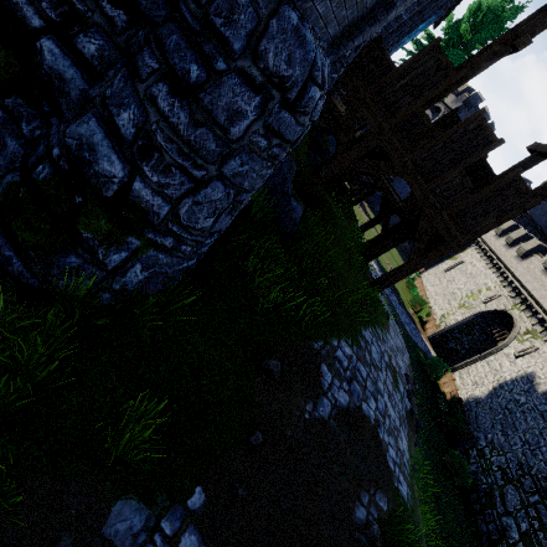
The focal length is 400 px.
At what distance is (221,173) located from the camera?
4.64 metres

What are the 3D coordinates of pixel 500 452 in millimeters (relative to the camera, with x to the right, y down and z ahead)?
(11857, 9137, 21723)

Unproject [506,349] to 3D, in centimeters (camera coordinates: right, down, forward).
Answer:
(1559, 486, 2700)

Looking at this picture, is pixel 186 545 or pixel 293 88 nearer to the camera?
pixel 293 88

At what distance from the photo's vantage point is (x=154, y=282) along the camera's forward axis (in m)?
5.33

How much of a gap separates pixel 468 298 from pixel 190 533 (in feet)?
113

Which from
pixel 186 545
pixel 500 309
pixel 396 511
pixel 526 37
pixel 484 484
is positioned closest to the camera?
pixel 186 545

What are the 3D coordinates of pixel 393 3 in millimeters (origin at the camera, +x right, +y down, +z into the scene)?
(2188, -4952, 6674)

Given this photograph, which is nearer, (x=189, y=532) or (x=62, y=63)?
(x=62, y=63)

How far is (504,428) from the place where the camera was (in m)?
22.6

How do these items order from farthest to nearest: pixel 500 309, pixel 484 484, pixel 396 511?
pixel 500 309 > pixel 484 484 > pixel 396 511

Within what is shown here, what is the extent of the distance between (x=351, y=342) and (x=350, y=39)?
20.1ft

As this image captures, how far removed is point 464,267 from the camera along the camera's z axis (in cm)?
3918

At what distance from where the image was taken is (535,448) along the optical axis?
2065cm

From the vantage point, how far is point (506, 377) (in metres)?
25.2

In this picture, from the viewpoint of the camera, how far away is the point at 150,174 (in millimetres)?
4413

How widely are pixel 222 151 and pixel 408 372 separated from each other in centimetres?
998

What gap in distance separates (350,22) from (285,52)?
138 inches

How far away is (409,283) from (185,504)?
3620cm

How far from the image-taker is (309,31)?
173 inches

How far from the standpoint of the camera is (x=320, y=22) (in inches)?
211

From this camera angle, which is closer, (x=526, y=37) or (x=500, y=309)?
(x=526, y=37)

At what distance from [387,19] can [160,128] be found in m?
5.61
